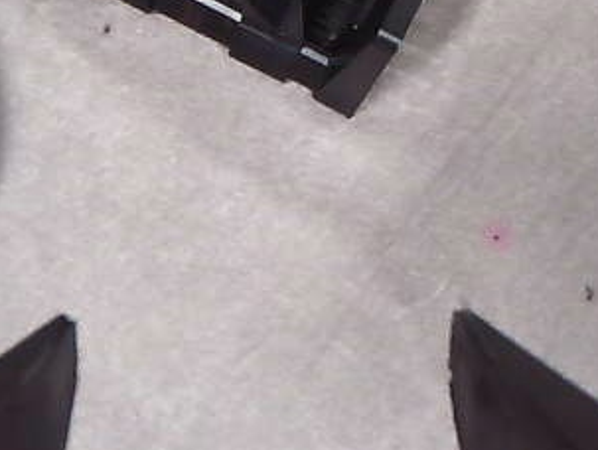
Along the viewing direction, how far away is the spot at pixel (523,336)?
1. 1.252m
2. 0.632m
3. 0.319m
3
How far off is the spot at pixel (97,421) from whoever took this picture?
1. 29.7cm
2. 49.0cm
1
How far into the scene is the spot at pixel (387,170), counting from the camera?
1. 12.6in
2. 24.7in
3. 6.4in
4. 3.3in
1
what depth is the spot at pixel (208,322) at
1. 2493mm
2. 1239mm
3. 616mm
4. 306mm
4
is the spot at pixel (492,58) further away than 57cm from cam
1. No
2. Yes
1
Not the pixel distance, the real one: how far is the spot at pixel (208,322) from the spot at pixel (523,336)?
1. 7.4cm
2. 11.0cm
2
